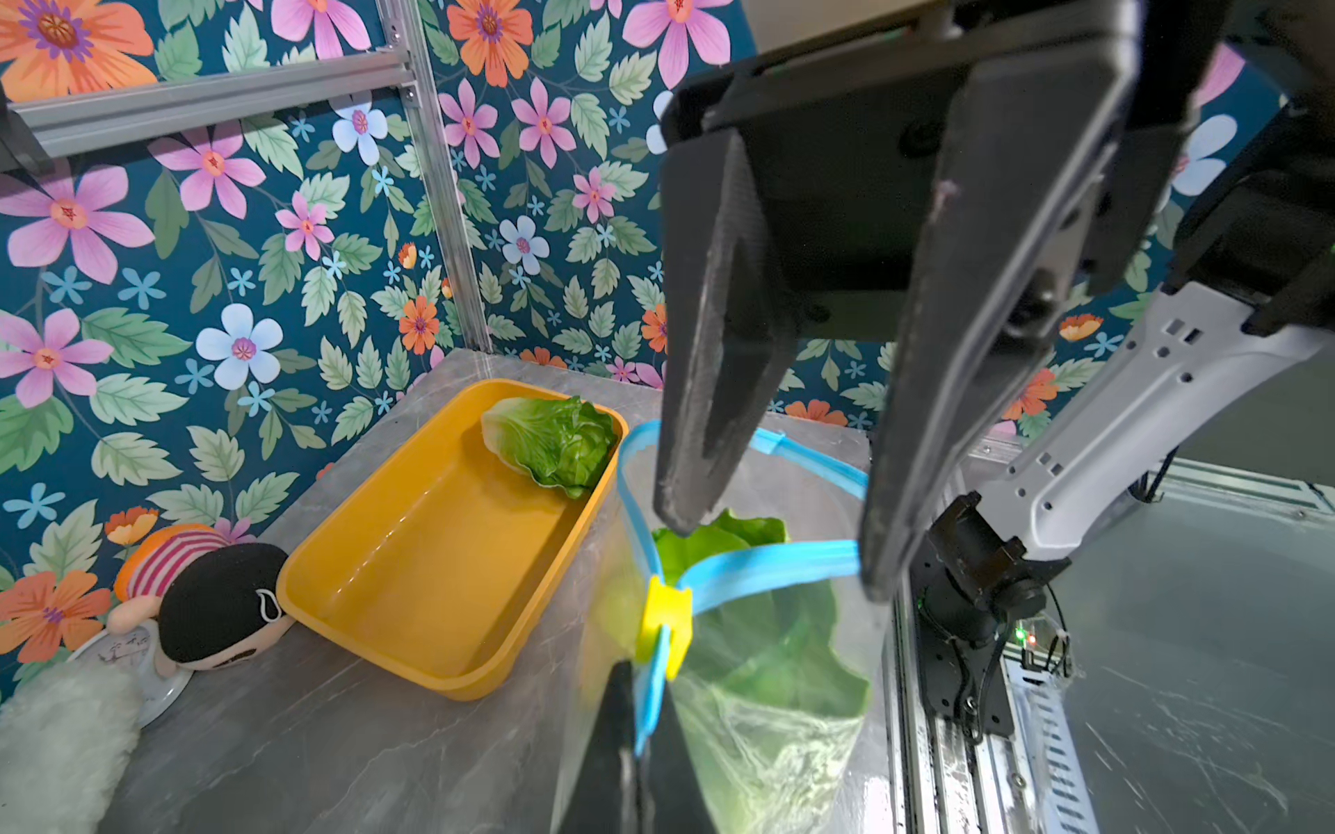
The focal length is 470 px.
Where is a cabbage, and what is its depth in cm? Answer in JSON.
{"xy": [553, 438], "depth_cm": 54.2}
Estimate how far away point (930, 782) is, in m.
0.389
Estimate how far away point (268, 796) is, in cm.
37.6
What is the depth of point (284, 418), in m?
0.576
